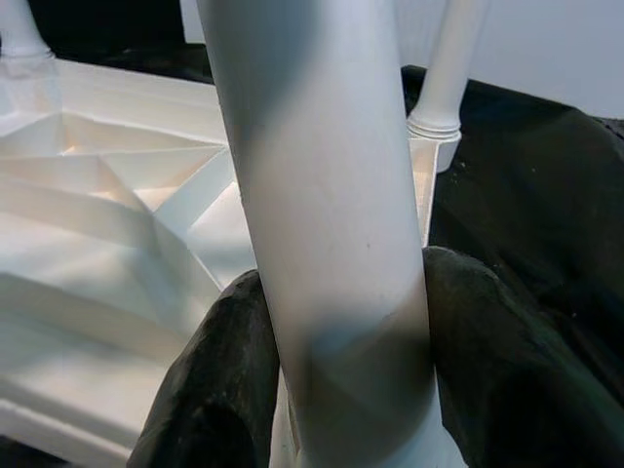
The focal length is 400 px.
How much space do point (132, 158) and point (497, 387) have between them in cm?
31.4

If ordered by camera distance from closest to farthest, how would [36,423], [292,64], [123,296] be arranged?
[292,64]
[36,423]
[123,296]

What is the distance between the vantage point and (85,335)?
18.3 centimetres

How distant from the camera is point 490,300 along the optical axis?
66 mm

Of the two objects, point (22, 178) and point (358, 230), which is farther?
point (22, 178)

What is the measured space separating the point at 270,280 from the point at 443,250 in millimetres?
38

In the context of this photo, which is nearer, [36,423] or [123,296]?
[36,423]

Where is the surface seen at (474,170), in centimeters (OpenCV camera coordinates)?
(17.4, -6.4, 42.6)

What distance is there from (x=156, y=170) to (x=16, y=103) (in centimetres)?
17.7

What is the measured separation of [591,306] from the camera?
0.869ft

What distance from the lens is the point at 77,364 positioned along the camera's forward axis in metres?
0.17

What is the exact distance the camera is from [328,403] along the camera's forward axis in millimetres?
78

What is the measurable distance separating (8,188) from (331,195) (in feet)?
0.96

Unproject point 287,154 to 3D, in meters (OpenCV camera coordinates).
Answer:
(-0.004, -0.013, 0.068)

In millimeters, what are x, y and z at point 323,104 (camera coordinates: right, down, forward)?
(2, -21, 66)

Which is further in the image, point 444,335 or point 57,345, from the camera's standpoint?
point 57,345

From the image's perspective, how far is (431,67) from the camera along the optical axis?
0.37 m

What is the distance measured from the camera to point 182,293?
0.716 ft

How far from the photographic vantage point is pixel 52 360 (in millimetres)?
168

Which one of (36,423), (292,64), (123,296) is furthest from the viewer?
(123,296)

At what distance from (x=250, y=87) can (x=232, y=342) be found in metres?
0.04

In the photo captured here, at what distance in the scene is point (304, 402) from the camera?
81 mm

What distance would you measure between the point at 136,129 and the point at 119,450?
0.29 meters
